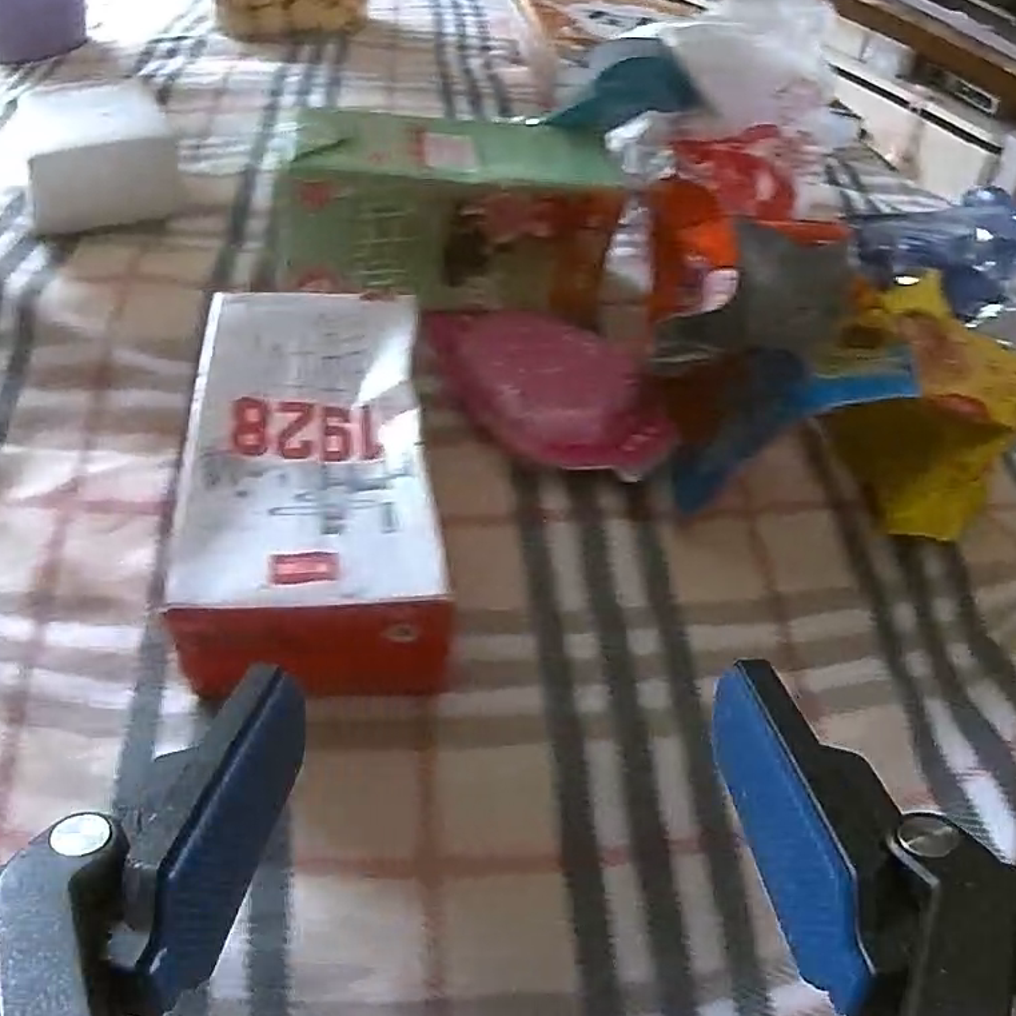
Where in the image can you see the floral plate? The camera can't see the floral plate from here.
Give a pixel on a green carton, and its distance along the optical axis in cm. (447, 215), 19.5 centimeters
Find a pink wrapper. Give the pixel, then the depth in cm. (542, 390), 19.5 centimeters
